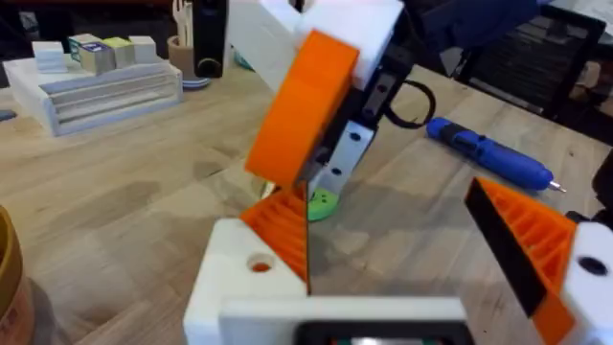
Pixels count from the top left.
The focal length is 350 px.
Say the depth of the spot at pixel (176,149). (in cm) 45.2 cm or so.
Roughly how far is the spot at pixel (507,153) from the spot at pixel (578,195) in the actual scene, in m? Around 0.148 m.
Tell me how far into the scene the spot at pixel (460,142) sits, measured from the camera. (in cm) Close to 57.5 cm.
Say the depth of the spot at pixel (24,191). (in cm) It's roughly 35.1 cm from the lens.
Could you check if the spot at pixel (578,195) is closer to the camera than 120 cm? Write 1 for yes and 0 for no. 1
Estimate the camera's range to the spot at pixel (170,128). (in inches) About 19.1 in.
